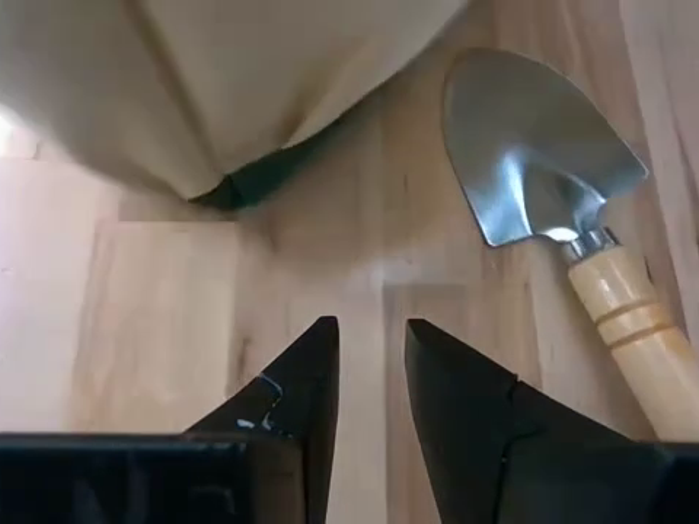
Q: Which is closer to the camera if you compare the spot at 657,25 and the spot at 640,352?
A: Between the spot at 657,25 and the spot at 640,352, the one more in the foreground is the spot at 640,352.
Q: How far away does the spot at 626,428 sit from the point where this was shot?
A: From the viewpoint of this photo, the spot at 626,428 is 13.0 cm away.
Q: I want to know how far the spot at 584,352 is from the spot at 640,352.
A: The vector from the spot at 584,352 to the spot at 640,352 has a length of 1.6 cm.
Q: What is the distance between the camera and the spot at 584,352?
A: The spot at 584,352 appears at a camera distance of 13.6 cm.
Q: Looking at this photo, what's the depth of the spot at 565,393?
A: The spot at 565,393 is at a depth of 13.2 cm.
